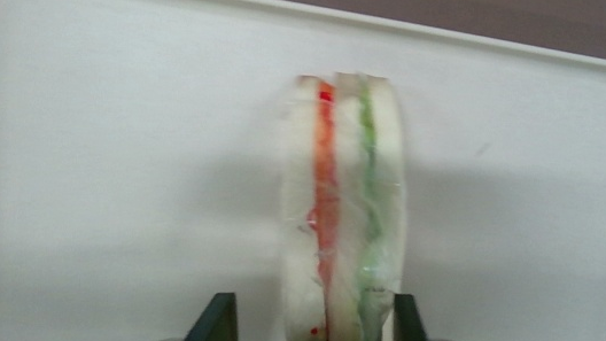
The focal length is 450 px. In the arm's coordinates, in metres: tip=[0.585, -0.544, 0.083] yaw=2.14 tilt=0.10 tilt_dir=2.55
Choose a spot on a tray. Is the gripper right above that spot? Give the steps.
Tray: pixel (129, 118)
Where the gripper would land: (316, 305)
Offset right in the picture ≈ -0.089 m
Offset up in the picture ≈ 0.071 m
Picture right, in the arm's axes = (cos(yaw), sin(yaw)) = (cos(2.14), sin(2.14)) = (-0.539, 0.842)
Picture up, in the arm's axes = (-sin(yaw), cos(yaw)) = (-0.842, -0.539)
Move = offset right · picture right + offset up · picture up = -0.089 · (-0.539, 0.842) + 0.071 · (-0.842, -0.539) = (-0.012, -0.113) m
Goal = tip + move = (0.585, -0.544) + (-0.012, -0.113) = (0.573, -0.657) m
Length of the move = √((-0.012)² + (-0.113)²) = 0.114 m
Lined up (within 0.02 m)? 0.114 ≥ 0.02, so no
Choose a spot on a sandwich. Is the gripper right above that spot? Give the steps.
Sandwich: pixel (341, 233)
Where the gripper would land: (316, 305)
Offset right in the picture ≈ 0.011 m
Offset up in the picture ≈ 0.026 m
Picture right, in the arm's axes = (cos(yaw), sin(yaw)) = (cos(2.14), sin(2.14)) = (-0.539, 0.842)
Picture up, in the arm's axes = (-sin(yaw), cos(yaw)) = (-0.842, -0.539)
Move = offset right · picture right + offset up · picture up = 0.011 · (-0.539, 0.842) + 0.026 · (-0.842, -0.539) = (-0.028, -0.005) m
Goal = tip + move = (0.585, -0.544) + (-0.028, -0.005) = (0.557, -0.549) m
Length of the move = √((-0.028)² + (-0.005)²) = 0.028 m
Lined up (within 0.02 m)? 0.028 ≥ 0.02, so no
